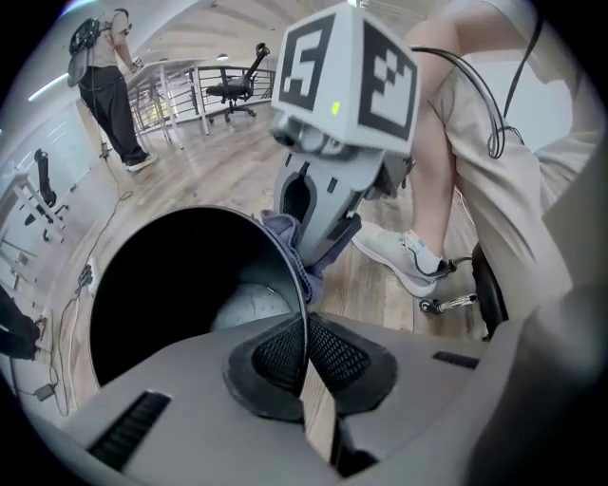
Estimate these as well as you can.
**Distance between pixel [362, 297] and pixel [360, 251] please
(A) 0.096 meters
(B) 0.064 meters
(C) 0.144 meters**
C

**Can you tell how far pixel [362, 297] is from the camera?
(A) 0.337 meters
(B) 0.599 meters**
A

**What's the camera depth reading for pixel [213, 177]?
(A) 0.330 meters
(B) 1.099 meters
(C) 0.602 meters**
C

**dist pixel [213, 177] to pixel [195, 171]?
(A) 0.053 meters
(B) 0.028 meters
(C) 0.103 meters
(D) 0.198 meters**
D

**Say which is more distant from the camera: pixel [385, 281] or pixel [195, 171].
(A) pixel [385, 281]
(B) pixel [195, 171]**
B

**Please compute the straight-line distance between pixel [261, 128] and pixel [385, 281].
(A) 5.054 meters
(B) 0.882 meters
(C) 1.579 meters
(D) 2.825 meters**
C

